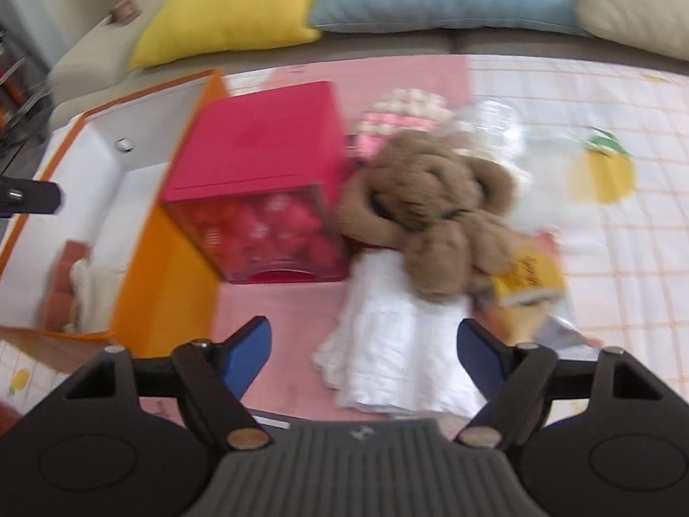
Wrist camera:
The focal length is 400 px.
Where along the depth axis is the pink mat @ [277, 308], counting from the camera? I'd estimate 31.7 cm.
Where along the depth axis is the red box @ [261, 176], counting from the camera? I'd estimate 24.3 cm.
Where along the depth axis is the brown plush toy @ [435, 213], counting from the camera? I'd estimate 25.8 cm.
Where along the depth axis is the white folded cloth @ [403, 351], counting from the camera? I'd estimate 24.3 cm.
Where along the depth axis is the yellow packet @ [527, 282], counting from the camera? I'd estimate 25.2 cm.
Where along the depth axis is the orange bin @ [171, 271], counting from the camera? I'd estimate 26.3 cm.
